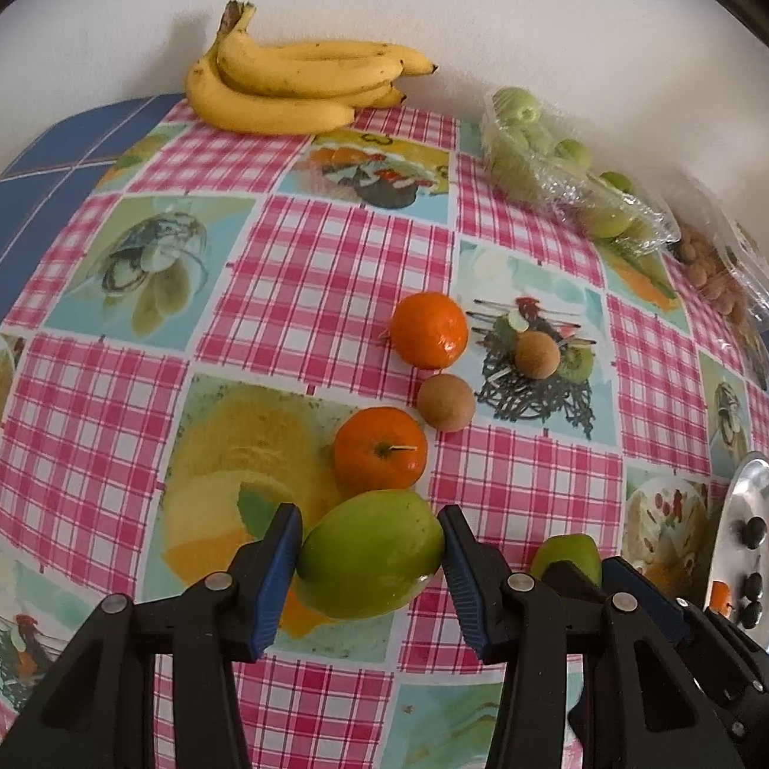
<question>Would you mind estimating how wide the round brown fruit located at column 445, row 398 is?</question>
<answer>About 2.7 cm</answer>
<question>Pick the farther one: the orange located at column 429, row 324 or the green mango located at column 373, row 553.</question>
<answer>The orange</answer>
<question>What distance separates the orange located at column 429, row 324 from the round brown fruit located at column 445, row 398?</question>
<answer>About 3.3 cm</answer>
